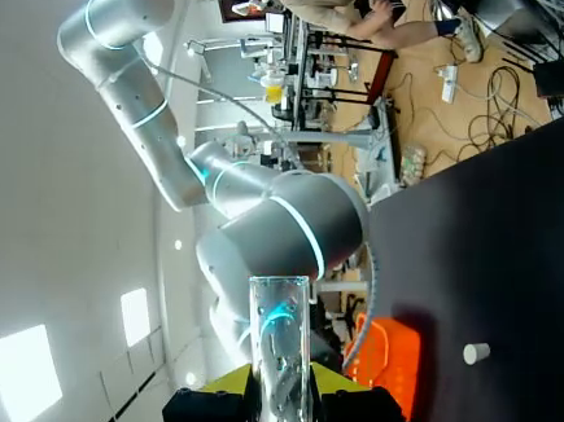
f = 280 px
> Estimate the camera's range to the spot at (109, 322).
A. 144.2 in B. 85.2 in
B
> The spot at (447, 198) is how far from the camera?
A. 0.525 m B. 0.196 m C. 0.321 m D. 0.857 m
C
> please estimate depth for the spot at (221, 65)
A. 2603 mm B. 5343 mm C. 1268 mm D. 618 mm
B
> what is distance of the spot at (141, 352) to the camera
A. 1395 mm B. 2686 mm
B
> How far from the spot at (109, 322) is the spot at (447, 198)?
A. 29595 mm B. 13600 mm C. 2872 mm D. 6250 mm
C
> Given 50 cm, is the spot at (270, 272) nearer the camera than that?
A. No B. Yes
B
